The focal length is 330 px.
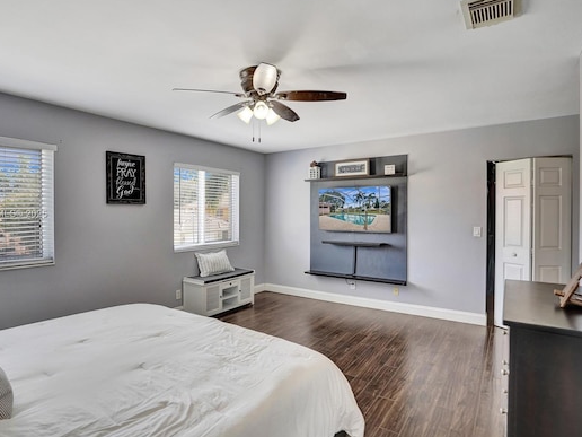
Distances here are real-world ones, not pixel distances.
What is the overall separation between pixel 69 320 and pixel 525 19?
11.8 feet

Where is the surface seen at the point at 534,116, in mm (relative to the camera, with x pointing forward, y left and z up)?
(4106, -2806, 1184)

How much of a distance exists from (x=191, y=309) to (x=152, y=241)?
3.61 ft

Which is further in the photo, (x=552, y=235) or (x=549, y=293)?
(x=552, y=235)

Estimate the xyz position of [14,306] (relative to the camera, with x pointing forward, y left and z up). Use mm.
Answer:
(2915, 2594, -824)

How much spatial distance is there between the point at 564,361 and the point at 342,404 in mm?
1019

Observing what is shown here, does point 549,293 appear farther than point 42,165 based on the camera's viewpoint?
No

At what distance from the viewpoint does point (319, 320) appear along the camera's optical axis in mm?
4612

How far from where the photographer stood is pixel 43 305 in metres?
3.11

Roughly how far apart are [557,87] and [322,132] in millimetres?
2458

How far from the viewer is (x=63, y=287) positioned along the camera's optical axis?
328 centimetres

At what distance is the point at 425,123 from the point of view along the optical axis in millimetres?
4326

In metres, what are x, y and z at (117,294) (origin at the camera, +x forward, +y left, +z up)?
(3.79, 2.06, -0.90)

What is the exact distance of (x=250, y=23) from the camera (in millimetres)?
1908

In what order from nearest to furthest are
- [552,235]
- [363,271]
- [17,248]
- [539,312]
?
[539,312] → [17,248] → [552,235] → [363,271]

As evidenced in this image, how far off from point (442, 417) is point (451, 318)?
8.09 ft

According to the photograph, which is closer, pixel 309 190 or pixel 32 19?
pixel 32 19

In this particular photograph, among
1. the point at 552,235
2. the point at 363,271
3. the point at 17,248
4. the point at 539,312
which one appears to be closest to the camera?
the point at 539,312

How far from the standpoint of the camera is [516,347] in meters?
1.51

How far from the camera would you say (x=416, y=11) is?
1.88 metres

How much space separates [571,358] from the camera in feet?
4.64

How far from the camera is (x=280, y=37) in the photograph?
207cm

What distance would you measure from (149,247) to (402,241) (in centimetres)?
356
